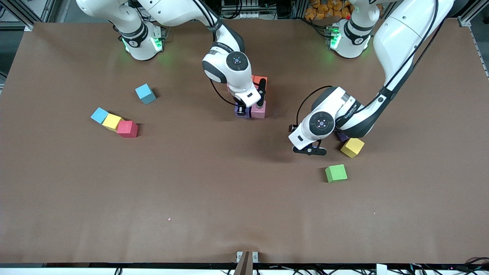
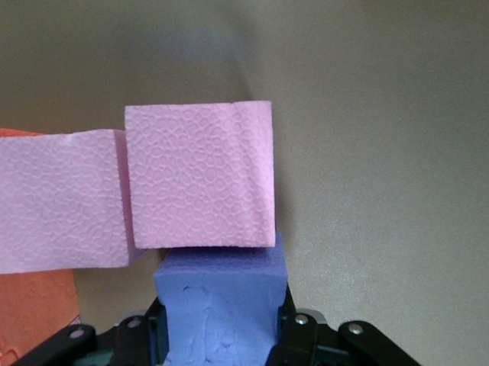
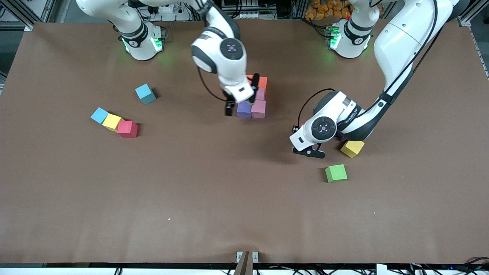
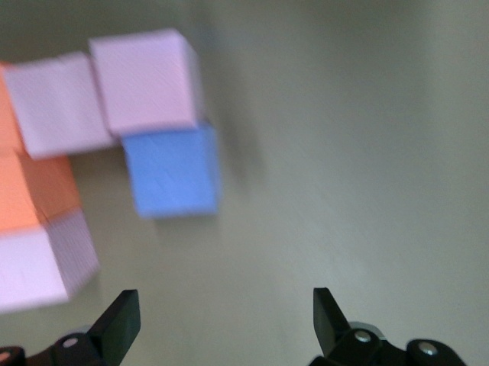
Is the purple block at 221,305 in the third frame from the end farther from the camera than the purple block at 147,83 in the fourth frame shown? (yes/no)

No

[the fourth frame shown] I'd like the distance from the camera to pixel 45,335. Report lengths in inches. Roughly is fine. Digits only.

12

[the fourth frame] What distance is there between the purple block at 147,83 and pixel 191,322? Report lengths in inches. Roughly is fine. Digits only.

9

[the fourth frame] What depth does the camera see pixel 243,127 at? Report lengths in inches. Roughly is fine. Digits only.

11

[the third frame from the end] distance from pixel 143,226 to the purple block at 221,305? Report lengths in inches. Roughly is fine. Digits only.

2

